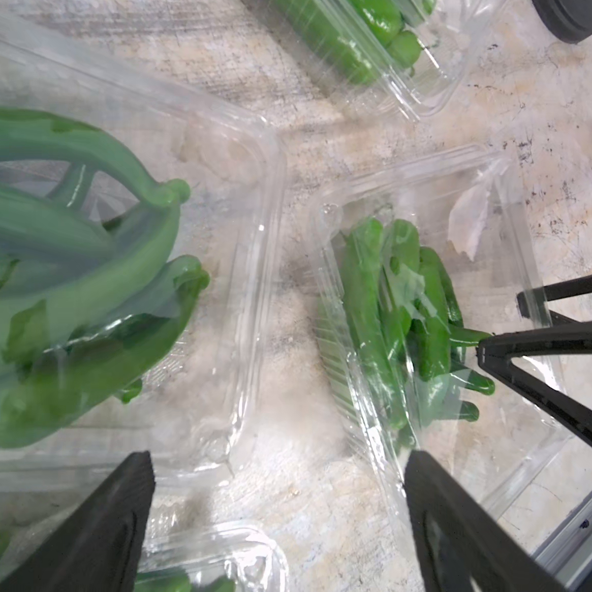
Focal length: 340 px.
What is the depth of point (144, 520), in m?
0.09
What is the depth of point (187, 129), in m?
0.18
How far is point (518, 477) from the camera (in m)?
0.27
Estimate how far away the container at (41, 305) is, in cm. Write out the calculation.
Physical span ≈ 19.6 cm
Edge pixels: (41, 29), (41, 489)
Span in pixels = 489 − 29 = 460 px
Distance = focal length × physical span / span in pixels = 340 × 19.6 / 460 = 14.5 cm
